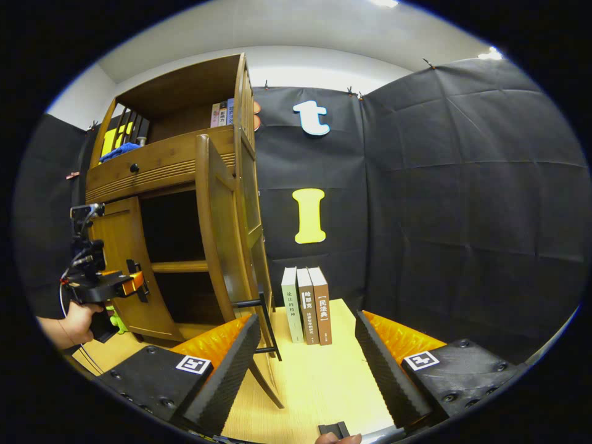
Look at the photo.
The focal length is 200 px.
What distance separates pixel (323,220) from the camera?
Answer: around 41.8in
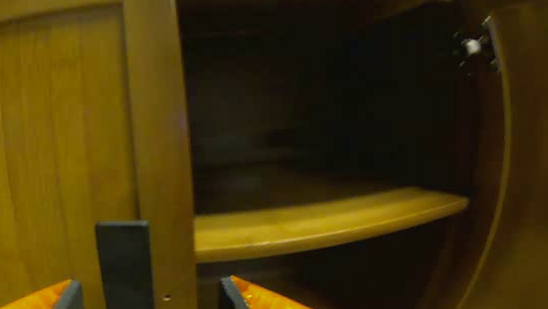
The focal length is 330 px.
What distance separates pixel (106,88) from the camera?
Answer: around 6.6in
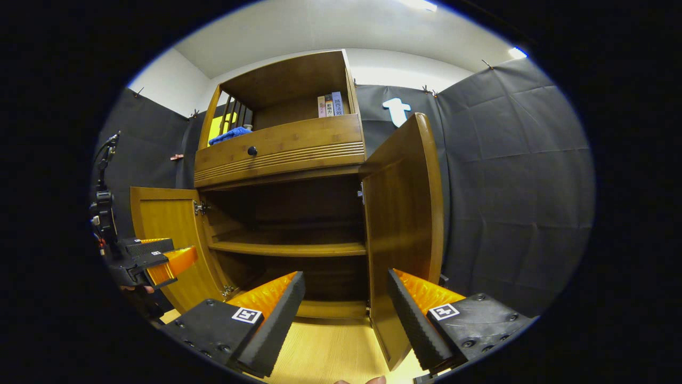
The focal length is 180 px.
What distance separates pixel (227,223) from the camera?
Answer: around 23.1in
